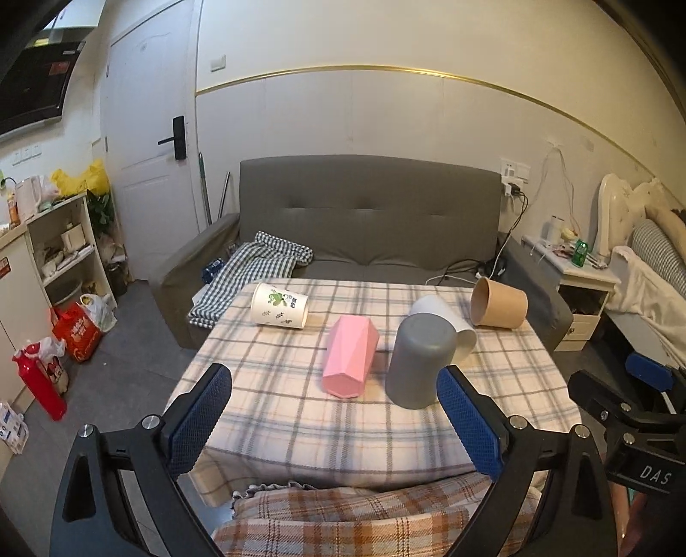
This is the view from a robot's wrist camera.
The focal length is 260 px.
Comparing pixel <359, 405> with pixel <369, 238>, the nearer to the camera is pixel <359, 405>.
Straight-line distance, pixel <369, 238> to pixel <179, 393>: 0.927 m.
The direct distance between pixel <218, 234> and pixel <495, 273> works out to 1.206 m.
